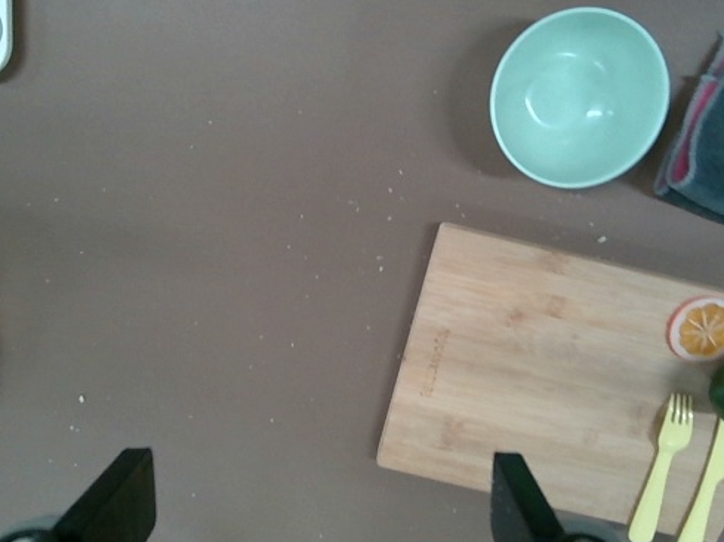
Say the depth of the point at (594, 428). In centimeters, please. 50.5 centimetres, roughly.
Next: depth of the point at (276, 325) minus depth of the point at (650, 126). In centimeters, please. The gap is 13.1 centimetres.
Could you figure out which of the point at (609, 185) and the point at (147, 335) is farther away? The point at (147, 335) is more distant.
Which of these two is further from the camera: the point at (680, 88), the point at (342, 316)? The farther one is the point at (342, 316).
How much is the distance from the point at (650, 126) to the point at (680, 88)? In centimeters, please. It comes to 7.2 centimetres.
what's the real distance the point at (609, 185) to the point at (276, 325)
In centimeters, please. Estimated: 30.5 centimetres.
